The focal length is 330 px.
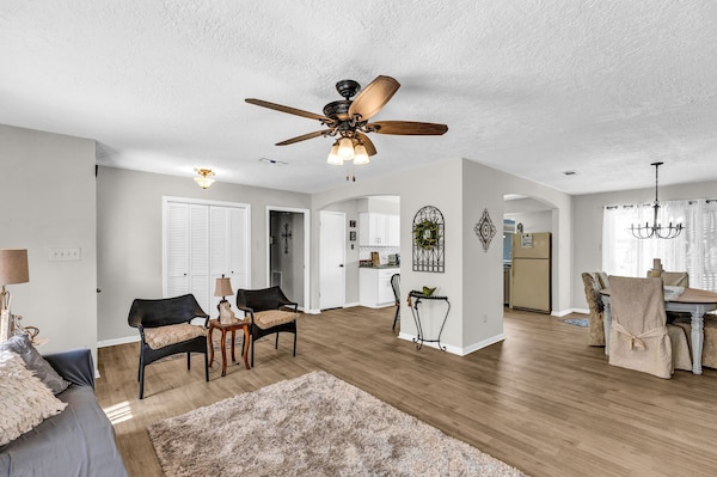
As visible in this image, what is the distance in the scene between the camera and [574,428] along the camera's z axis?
2358 millimetres

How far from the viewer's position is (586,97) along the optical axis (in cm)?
236

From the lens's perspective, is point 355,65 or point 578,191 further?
point 578,191

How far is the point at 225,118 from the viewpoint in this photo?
9.23 ft

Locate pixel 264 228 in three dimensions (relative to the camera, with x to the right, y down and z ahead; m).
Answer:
(-1.67, -0.17, 5.92)

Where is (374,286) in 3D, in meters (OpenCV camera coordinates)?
(0.35, 1.02, 6.94)

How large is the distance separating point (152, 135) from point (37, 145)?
97 cm

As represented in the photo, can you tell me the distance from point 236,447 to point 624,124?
4.01 meters

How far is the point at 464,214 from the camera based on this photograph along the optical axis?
398 centimetres

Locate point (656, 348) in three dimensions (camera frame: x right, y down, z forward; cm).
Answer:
(307, 113, 331)

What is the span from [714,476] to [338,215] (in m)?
5.89

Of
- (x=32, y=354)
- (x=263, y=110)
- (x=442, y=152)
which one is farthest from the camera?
(x=442, y=152)

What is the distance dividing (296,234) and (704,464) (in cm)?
625

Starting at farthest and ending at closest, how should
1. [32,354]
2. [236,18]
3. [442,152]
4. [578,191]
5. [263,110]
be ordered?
[578,191] > [442,152] > [263,110] > [32,354] > [236,18]

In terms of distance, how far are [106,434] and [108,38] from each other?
6.48 ft

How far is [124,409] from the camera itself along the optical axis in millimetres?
2696

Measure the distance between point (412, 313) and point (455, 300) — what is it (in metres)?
0.70

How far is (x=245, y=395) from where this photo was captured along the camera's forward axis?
289 cm

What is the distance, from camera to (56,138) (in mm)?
3169

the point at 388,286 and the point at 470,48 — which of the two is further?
the point at 388,286

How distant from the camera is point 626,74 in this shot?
2045 millimetres

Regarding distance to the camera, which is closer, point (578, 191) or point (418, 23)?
point (418, 23)

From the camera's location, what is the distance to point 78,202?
325 cm
